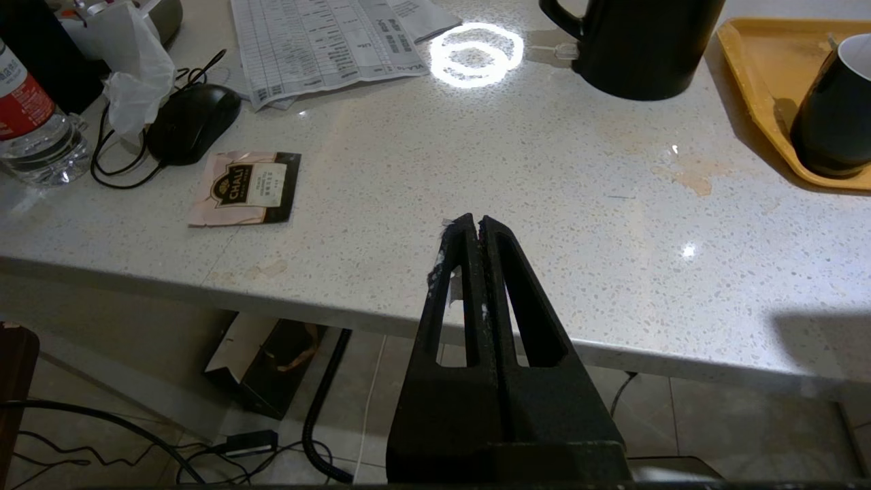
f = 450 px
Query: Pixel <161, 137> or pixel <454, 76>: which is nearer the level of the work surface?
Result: Pixel <454, 76> is lower.
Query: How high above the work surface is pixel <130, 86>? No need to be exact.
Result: Its height is 0.05 m.
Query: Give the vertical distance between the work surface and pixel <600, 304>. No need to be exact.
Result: Its height is 0.00 m.
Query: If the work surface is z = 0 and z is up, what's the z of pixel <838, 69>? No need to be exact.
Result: Its height is 0.09 m.
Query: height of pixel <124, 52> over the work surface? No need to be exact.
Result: It's 0.05 m up.
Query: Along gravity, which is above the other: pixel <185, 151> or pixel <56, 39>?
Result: It's pixel <56, 39>.
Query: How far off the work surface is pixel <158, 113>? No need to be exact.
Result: It's 0.03 m up.
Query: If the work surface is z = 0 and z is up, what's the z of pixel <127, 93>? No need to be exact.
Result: Its height is 0.05 m.
